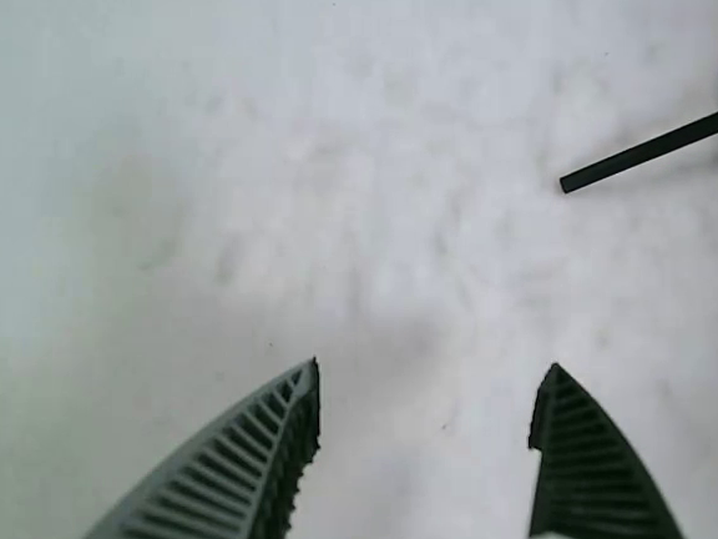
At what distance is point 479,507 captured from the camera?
14.1 centimetres

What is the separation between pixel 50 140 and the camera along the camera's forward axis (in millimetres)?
173

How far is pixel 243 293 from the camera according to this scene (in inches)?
6.21

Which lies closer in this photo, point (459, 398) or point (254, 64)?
point (459, 398)

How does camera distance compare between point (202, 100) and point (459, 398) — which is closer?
point (459, 398)

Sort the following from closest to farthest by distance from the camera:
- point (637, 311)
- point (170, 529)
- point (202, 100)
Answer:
point (170, 529)
point (637, 311)
point (202, 100)

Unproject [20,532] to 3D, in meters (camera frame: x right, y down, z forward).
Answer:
(-0.092, 0.071, 0.150)

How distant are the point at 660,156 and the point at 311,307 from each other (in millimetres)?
95

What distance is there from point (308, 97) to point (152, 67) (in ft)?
0.17

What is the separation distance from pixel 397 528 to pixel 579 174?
100 millimetres

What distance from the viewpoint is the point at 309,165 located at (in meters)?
0.16

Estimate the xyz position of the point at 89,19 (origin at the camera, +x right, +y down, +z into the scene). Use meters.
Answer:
(-0.086, -0.080, 0.179)

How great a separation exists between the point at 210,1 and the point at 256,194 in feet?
0.21

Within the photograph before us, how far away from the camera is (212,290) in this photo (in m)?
0.16

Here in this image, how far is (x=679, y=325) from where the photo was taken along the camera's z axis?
144 mm

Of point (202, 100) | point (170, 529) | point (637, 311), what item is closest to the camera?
point (170, 529)

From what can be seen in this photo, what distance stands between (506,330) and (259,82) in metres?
0.10

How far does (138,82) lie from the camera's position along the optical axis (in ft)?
0.57

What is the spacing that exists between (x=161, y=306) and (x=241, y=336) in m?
0.03

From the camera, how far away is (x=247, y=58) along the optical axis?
170 millimetres

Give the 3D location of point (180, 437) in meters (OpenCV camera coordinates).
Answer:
(-0.048, 0.045, 0.152)

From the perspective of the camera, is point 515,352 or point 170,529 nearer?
point 170,529

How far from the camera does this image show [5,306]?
16.4cm
